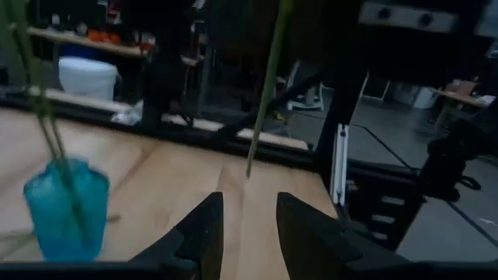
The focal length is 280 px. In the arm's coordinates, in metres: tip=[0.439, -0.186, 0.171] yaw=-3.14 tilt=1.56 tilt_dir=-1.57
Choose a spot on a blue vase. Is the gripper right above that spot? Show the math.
Blue vase: at (70, 227)
Where the gripper would land: below the image
Gap right in the image ≈ -0.128 m
Gap up in the image ≈ 0.119 m
Image right, in the arm's axes = (cos(yaw), sin(yaw)) = (cos(-3.14), sin(-3.14)) = (-1.000, -0.002)
Image up, in the arm's axes = (-sin(yaw), cos(yaw)) = (0.002, -1.000)
Move = gap right × image right + gap up × image up = -0.128 × (-1.000, -0.002) + 0.119 × (0.002, -1.000) = (0.128, -0.119) m
New position = tip + move = (0.439, -0.186) + (0.128, -0.119) = (0.567, -0.305) m
Length of the move = √(0.128² + (-0.119)²) = 0.175 m
Lined up (within 0.02 m)? 0.175 ≥ 0.02, so no
